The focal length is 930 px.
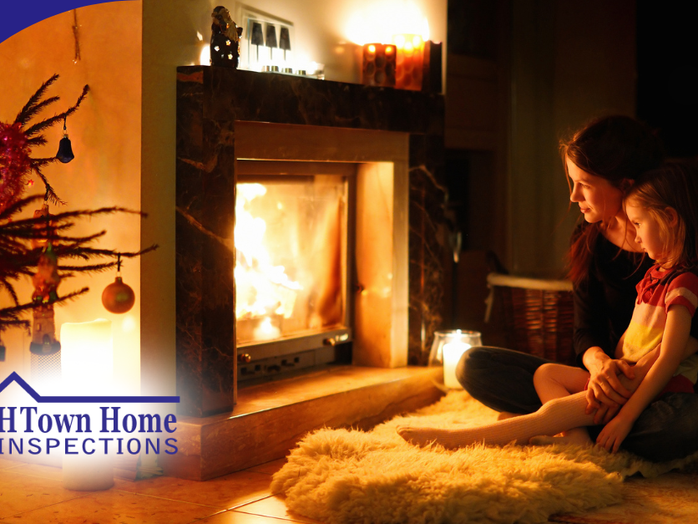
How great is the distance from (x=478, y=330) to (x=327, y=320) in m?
1.41

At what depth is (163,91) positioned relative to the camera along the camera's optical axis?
85.8 inches

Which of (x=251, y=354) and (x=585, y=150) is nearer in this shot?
(x=585, y=150)

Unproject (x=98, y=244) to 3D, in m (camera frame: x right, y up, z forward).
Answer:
(-0.59, 0.04, 2.21)

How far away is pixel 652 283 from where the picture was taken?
2.09 metres

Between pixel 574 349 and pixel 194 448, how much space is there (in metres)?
0.98

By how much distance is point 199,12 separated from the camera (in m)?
2.25

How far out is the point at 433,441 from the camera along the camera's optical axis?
211cm

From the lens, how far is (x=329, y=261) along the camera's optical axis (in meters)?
2.85

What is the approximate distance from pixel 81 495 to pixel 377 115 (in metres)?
1.34

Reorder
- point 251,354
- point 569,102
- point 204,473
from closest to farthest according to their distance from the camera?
point 204,473, point 251,354, point 569,102

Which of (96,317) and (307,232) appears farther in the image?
(307,232)

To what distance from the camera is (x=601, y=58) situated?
426 centimetres

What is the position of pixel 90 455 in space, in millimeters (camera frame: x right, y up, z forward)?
(-562, -420, 2046)

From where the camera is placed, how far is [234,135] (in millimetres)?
2248

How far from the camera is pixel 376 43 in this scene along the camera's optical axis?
2.78m

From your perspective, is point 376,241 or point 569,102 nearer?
point 376,241

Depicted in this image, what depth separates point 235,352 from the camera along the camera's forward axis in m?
2.30

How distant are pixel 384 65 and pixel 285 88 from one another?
50 centimetres

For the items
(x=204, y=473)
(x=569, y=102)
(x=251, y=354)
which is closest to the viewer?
(x=204, y=473)

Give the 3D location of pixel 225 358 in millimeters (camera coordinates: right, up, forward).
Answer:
(-297, -234, 2256)

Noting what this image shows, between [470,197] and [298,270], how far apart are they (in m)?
1.78

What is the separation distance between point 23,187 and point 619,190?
135 centimetres
